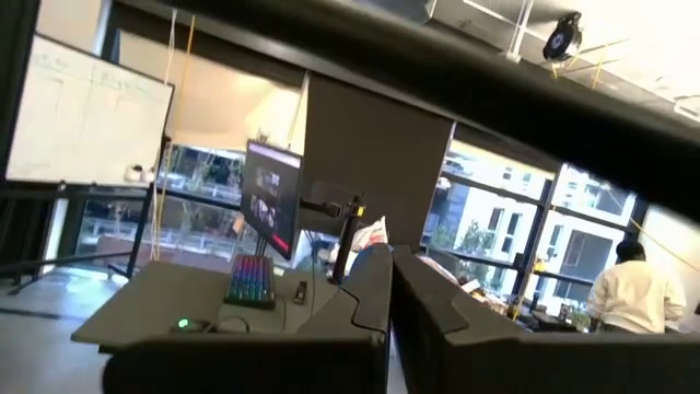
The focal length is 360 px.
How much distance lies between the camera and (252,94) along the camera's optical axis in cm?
325.5

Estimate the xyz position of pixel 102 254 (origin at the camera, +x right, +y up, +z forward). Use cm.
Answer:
(-216.9, -47.9, 298.4)

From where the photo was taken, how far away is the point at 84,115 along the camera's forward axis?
240.8 centimetres

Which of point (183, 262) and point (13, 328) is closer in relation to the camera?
point (13, 328)

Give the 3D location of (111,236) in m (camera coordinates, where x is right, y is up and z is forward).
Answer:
(-2.142, -0.338, 3.052)

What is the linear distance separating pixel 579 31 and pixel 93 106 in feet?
12.583

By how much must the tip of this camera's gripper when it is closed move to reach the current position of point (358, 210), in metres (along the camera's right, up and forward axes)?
(-0.004, -0.034, 1.382)

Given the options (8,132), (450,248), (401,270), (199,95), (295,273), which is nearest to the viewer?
(401,270)

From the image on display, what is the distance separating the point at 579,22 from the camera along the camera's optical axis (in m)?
3.054

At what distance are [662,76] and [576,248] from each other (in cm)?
213.9

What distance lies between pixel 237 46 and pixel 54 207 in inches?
76.86

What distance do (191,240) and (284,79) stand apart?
1.735 meters

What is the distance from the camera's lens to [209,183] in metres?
3.268

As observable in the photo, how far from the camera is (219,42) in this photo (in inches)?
123.59

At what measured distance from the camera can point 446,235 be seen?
4.083 meters

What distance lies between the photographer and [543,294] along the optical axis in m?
4.458

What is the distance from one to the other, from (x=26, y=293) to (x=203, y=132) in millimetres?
1773

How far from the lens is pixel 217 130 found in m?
3.226

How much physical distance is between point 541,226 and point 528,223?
0.558 ft

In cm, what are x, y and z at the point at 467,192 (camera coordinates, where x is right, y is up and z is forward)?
(128.0, 7.0, 408.2)

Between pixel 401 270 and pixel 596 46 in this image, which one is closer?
pixel 401 270

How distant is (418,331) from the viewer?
0.073 metres

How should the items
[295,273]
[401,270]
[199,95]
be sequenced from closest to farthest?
[401,270] → [295,273] → [199,95]

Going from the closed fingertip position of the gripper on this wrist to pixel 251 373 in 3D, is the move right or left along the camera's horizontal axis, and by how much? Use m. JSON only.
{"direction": "left", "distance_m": 0.021}

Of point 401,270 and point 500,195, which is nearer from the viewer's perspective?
point 401,270

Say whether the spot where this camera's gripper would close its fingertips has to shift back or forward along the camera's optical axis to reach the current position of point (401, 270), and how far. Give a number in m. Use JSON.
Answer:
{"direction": "back", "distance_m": 0.023}

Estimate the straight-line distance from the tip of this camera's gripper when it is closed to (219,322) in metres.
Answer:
0.995
